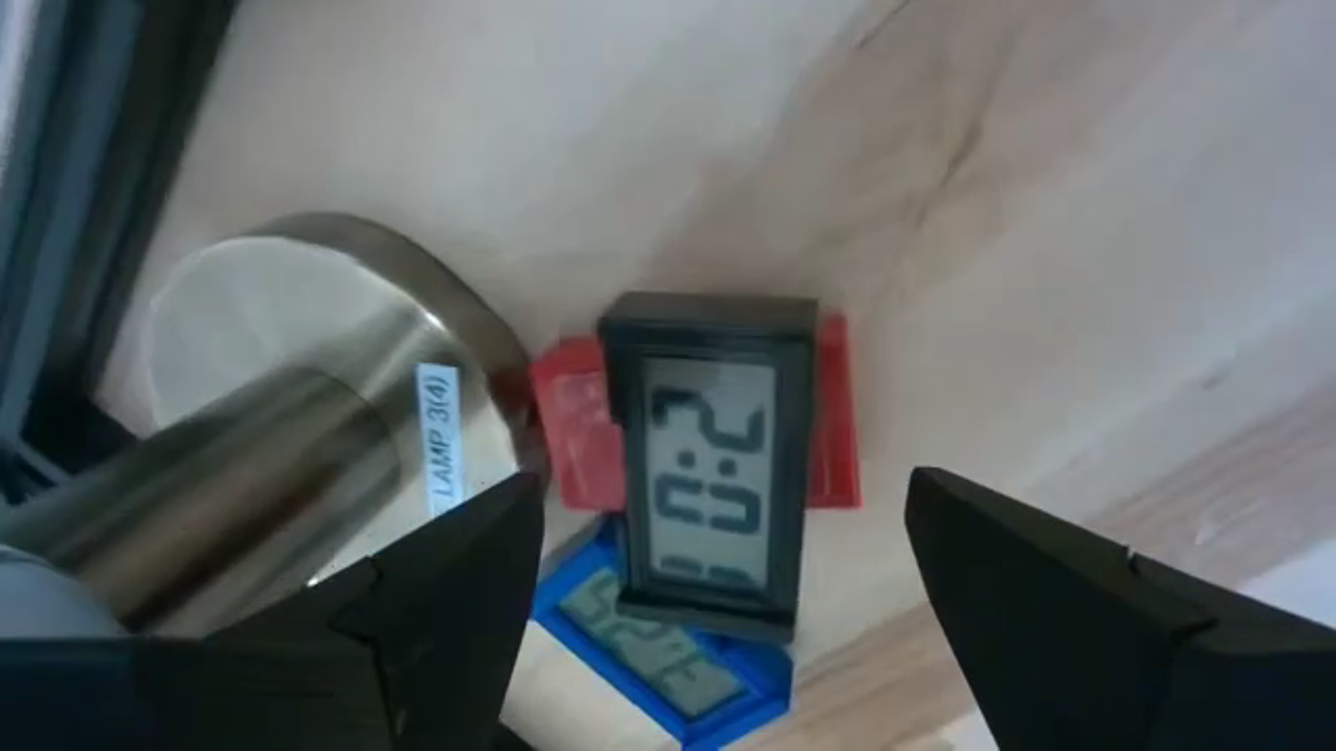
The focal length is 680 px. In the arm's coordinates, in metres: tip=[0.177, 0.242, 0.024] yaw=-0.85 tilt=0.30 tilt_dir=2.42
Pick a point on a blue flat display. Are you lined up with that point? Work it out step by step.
Blue flat display: at (664, 658)
Going straight down, the gripper lands at: (745, 476)
Error right in the image ≈ -0.022 m
Error up in the image ≈ -0.066 m
Image right, in the arm's axes = (cos(yaw), sin(yaw)) = (cos(-0.85), sin(-0.85)) = (0.660, -0.751)
Image up, in the arm's axes = (-sin(yaw), cos(yaw)) = (0.751, 0.660)
Move = error right × image right + error up × image up = -0.022 × (0.660, -0.751) + (-0.066) × (0.751, 0.660) = (-0.064, -0.027) m
Target = tip + move = (0.177, 0.242) + (-0.064, -0.027) = (0.113, 0.215) m
Length of the move = √((-0.064)² + (-0.027)²) = 0.069 m
Lined up (within 0.02 m)? 0.069 ≥ 0.02, so no
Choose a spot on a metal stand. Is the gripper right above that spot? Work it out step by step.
Metal stand: at (295, 447)
Going straight down, the gripper lands at: (745, 476)
Error right in the image ≈ -0.087 m
Error up in the image ≈ -0.002 m
Image right, in the arm's axes = (cos(yaw), sin(yaw)) = (cos(-0.85), sin(-0.85)) = (0.660, -0.751)
Image up, in the arm's axes = (-sin(yaw), cos(yaw)) = (0.751, 0.660)
Move = error right × image right + error up × image up = -0.087 × (0.660, -0.751) + (-0.002) × (0.751, 0.660) = (-0.059, 0.064) m
Target = tip + move = (0.177, 0.242) + (-0.059, 0.064) = (0.118, 0.306) m
Length of the move = √((-0.059)² + 0.064²) = 0.087 m
Lined up (within 0.02 m)? 0.087 ≥ 0.02, so no
